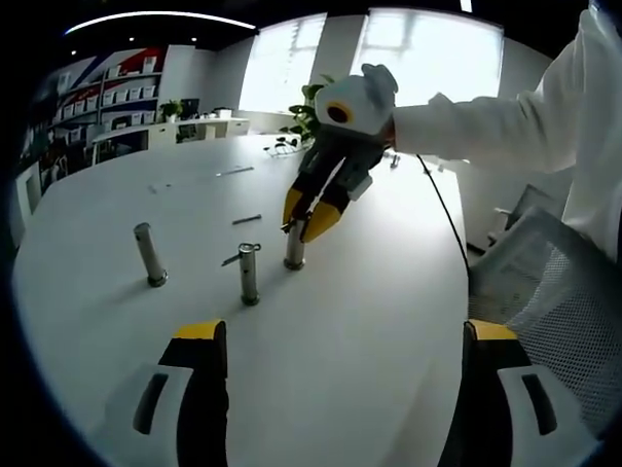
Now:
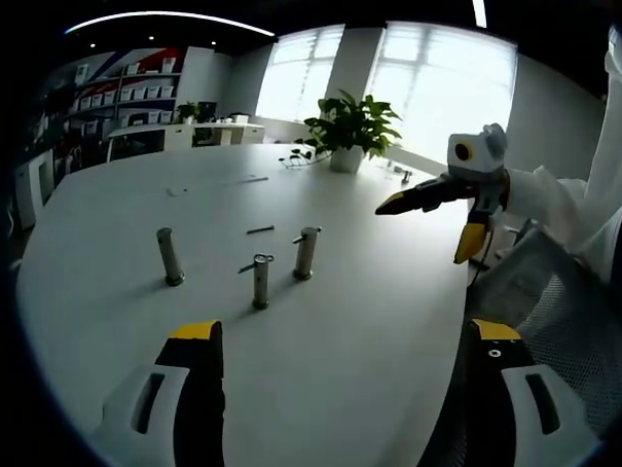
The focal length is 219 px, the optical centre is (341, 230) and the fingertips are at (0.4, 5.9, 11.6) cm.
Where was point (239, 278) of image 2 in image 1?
[224, 272]
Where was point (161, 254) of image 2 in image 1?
[140, 253]
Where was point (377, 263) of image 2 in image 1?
[372, 249]
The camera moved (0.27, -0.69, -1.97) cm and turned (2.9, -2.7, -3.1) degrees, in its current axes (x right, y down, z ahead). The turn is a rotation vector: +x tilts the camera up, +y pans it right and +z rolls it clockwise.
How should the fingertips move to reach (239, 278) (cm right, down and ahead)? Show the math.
Same point in image 1: (224, 272)
Lens distortion: too large to triangulate
Depth ≈ 24.0 cm
Right of the camera ≈ -12.4 cm
Down from the camera ≈ 5.9 cm
Offset = (right, down, depth) - fingertips = (-12.4, 5.9, 24.0) - (0.4, 5.9, 11.6) = (-12.8, 0.0, 12.4) cm
Between the fingers? no
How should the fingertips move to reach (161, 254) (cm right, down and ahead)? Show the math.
Same point in image 1: (140, 253)
Lens distortion: too large to triangulate
Depth ≈ 17.5 cm
Right of the camera ≈ -19.3 cm
Down from the camera ≈ 2.7 cm
Offset = (right, down, depth) - fingertips = (-19.3, 2.7, 17.5) - (0.4, 5.9, 11.6) = (-19.7, -3.2, 5.9) cm
Between the fingers? no
